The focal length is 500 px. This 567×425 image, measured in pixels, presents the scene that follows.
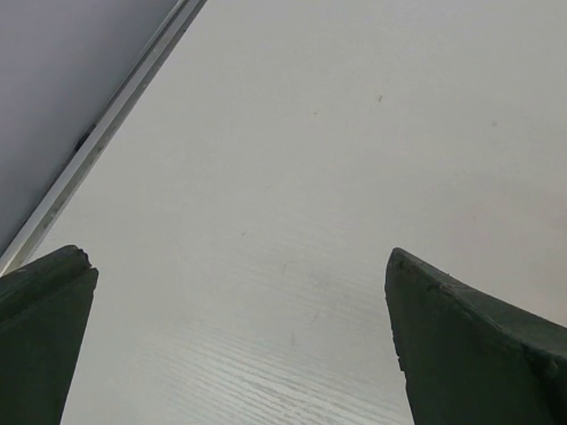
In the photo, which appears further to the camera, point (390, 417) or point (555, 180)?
point (555, 180)

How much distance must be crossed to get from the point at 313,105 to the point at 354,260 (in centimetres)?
14.3

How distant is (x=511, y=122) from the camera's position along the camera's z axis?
399 mm

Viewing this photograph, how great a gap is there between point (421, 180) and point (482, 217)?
0.05 metres

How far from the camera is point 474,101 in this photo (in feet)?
1.35

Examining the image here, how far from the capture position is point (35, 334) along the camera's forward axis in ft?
0.35

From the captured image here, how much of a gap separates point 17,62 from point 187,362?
0.26 m

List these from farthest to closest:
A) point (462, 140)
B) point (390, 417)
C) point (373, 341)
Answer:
point (462, 140), point (373, 341), point (390, 417)

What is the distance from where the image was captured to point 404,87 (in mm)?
421

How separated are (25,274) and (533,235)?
334 millimetres

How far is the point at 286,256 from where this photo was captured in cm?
34.8

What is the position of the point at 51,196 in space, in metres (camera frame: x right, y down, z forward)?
(-0.194, -0.013, 0.402)

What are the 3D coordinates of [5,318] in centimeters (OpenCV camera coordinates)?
(-5.6, 2.1, 9.5)

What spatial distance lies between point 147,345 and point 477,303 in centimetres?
26.2

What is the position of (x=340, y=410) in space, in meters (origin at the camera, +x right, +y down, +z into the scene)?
(0.033, 0.118, 0.298)

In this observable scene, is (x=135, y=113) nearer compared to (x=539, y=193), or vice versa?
(x=539, y=193)

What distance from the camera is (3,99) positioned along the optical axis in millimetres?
363

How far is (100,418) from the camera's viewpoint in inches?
11.71

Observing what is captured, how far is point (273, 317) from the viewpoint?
1.073 ft

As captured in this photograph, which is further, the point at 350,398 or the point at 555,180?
the point at 555,180

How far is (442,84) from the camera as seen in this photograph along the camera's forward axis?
1.384ft

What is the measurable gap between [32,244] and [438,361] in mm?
360

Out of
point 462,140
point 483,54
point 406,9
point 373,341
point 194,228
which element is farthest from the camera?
point 406,9
